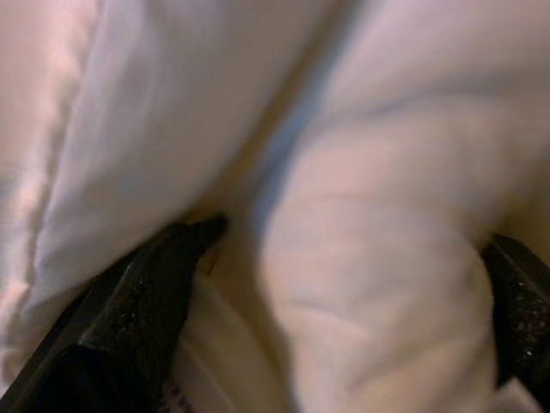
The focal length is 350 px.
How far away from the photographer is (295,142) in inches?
2.95

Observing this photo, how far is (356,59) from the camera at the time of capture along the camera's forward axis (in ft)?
0.218

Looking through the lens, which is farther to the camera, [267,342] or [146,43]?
[267,342]

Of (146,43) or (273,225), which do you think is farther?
(273,225)

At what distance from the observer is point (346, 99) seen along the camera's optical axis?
0.223ft

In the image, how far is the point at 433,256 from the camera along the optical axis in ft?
0.206

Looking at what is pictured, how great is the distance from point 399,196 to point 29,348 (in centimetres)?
7.6

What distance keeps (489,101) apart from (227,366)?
0.075 meters

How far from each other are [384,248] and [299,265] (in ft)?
0.059

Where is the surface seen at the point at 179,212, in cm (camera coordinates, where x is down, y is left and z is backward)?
(0.2, 2.2, -8.1)

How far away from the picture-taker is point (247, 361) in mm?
79

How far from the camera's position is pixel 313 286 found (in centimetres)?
6.8

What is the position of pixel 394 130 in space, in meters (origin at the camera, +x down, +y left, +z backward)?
(-0.013, -0.021, -0.062)

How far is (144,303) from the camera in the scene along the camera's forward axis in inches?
2.55

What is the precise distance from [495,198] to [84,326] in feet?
0.257

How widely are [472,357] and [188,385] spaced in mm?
57

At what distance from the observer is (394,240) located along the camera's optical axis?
0.062m

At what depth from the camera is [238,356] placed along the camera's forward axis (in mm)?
79

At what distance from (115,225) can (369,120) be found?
5.3 centimetres

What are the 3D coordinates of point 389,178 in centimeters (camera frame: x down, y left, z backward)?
(-0.5, -2.0, -6.1)
